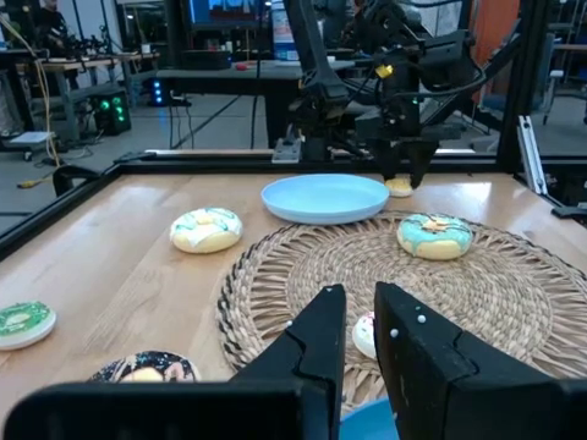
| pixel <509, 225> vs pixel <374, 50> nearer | Pixel <509, 225> |
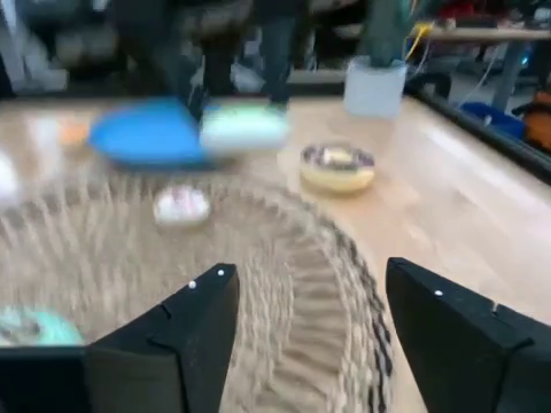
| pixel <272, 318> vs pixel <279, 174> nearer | Pixel <272, 318> |
